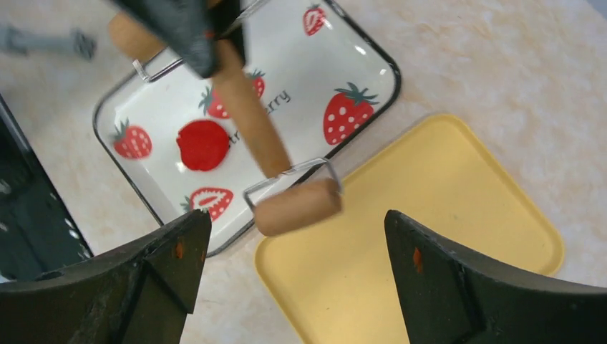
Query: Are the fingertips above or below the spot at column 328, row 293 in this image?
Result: Above
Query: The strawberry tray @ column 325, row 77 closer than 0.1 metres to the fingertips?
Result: No
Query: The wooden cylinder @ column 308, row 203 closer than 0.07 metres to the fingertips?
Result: Yes
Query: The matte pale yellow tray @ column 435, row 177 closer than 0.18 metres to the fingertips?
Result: No
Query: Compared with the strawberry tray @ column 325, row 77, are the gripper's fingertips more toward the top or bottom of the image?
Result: Bottom
